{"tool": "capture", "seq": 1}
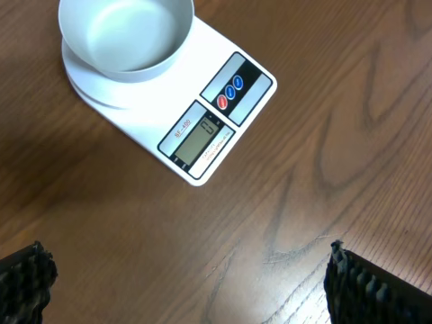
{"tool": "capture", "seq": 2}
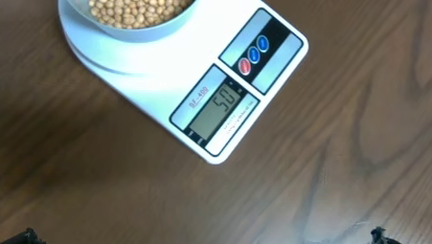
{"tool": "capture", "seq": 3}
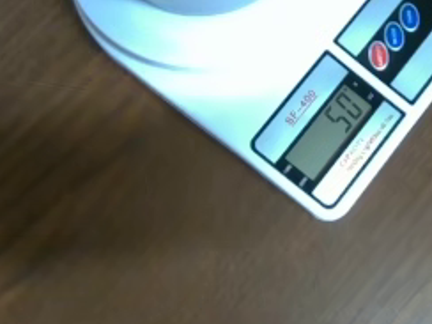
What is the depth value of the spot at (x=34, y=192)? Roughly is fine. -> 334 mm.
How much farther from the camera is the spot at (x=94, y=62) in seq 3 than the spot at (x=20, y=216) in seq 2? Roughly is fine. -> 53 mm.
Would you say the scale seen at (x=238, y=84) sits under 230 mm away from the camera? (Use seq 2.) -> No.
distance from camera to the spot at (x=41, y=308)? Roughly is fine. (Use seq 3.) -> 320 mm.
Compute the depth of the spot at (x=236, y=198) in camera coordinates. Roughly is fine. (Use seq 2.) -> 307 mm.
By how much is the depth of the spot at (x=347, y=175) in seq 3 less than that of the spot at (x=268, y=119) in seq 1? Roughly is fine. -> 44 mm.
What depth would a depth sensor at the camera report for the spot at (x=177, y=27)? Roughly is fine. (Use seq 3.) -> 300 mm.
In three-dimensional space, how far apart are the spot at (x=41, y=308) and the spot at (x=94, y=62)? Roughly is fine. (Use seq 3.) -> 138 mm.
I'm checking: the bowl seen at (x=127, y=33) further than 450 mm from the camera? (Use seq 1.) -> No.
